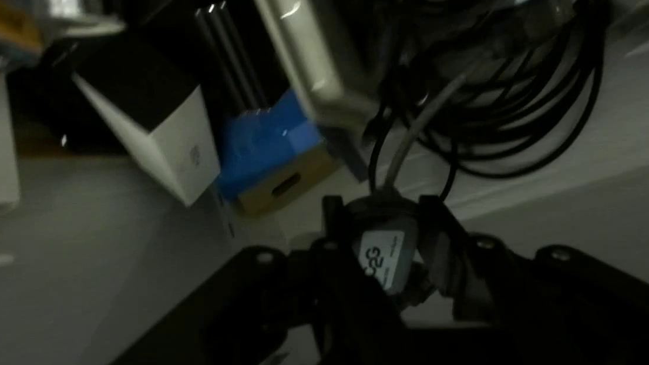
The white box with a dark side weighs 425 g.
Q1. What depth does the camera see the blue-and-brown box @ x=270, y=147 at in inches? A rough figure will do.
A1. 15 inches

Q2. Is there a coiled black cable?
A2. Yes, at the upper right.

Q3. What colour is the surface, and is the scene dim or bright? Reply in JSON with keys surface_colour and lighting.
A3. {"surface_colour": "white or light grey", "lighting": "dim"}

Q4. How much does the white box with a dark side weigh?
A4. The white box with a dark side weighs 425 g.

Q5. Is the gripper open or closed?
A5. Closed around something.

